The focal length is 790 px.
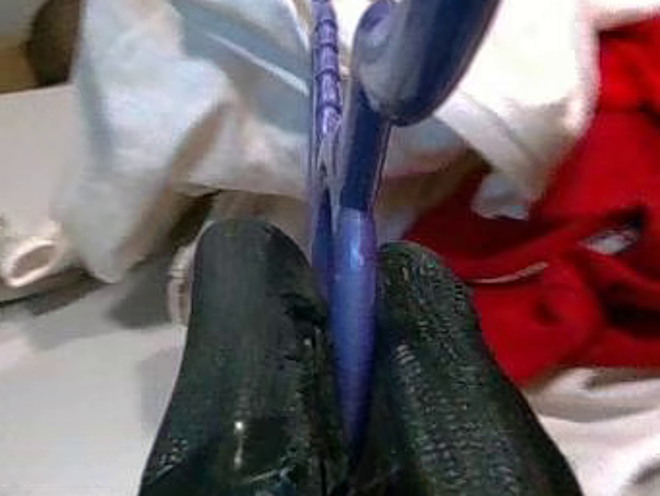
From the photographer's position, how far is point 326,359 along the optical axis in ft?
0.234

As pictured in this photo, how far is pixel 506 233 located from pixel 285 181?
0.091 m

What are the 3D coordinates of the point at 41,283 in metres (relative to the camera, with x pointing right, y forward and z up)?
(-0.167, 0.441, -0.021)

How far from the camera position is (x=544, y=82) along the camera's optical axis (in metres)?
0.300

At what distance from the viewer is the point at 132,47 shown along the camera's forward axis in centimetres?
32.0

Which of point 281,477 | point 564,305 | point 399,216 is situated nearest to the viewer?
point 281,477

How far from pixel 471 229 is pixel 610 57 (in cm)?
14.9

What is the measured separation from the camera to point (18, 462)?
321 millimetres

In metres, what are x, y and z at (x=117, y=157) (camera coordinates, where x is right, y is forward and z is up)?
(-0.094, 0.335, 0.039)

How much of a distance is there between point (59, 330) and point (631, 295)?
27.9 cm

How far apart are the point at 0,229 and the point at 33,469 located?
173 mm

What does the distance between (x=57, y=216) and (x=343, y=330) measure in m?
0.329

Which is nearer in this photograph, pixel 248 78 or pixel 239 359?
pixel 239 359

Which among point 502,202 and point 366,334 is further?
point 502,202

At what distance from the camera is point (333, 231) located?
0.081 meters

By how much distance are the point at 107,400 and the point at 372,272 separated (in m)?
0.297

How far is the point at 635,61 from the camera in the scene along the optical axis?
393 millimetres

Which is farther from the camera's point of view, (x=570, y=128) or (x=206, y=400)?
(x=570, y=128)

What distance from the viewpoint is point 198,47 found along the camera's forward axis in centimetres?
31.2

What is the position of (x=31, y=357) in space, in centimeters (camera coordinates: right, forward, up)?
(-15.1, 38.6, -5.5)

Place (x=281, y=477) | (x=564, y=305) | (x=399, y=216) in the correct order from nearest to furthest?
(x=281, y=477) → (x=564, y=305) → (x=399, y=216)

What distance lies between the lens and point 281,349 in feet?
0.222

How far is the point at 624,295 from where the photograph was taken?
27.8cm
